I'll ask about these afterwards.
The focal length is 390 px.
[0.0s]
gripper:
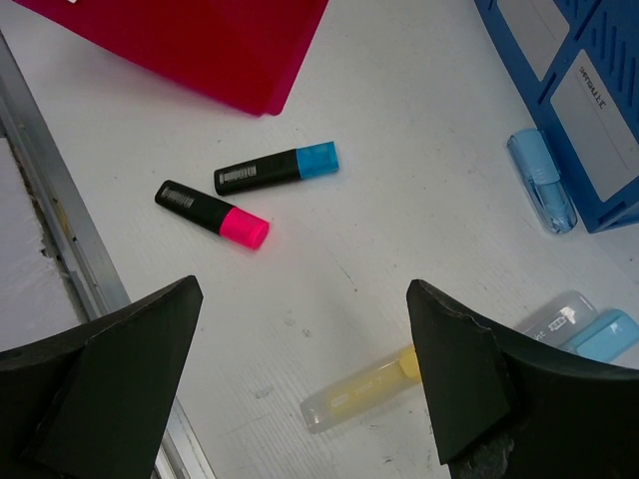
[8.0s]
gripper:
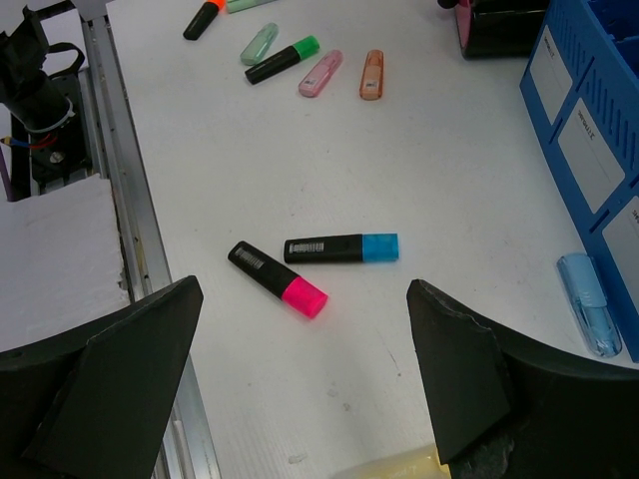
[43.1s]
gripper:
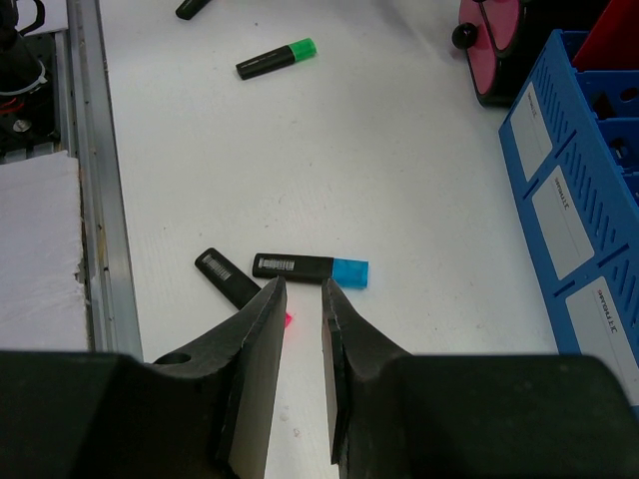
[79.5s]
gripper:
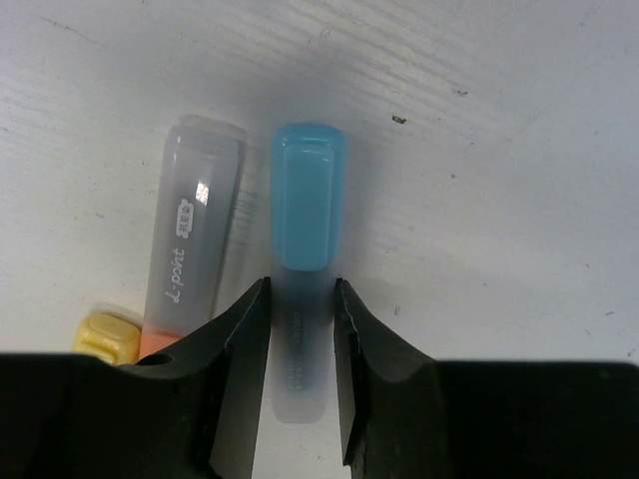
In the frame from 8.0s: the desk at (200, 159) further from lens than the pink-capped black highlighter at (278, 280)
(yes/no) yes
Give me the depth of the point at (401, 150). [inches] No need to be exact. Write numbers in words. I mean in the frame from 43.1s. seventeen inches
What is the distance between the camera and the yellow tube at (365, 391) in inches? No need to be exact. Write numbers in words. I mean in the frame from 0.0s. ten inches
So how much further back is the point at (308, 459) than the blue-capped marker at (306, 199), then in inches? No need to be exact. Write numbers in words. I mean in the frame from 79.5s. three inches
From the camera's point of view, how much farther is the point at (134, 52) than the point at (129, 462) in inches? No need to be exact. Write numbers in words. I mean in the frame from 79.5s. three inches
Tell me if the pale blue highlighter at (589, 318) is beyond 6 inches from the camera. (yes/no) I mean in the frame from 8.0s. yes
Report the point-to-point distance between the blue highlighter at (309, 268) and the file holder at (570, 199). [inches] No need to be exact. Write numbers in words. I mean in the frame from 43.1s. nine inches
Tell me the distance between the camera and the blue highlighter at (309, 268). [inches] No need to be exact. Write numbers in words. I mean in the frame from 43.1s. fourteen inches
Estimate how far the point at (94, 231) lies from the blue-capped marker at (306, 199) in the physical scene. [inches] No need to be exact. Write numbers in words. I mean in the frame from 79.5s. three inches
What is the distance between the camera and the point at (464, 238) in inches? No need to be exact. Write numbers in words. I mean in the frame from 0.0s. twelve inches
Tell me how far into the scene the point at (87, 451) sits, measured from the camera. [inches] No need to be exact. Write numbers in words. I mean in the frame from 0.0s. three inches
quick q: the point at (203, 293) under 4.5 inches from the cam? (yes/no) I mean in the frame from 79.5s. no
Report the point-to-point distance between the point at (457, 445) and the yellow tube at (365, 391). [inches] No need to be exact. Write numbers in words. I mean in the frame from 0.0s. six inches
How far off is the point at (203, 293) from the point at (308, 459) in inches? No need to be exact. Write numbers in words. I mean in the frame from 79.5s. four inches
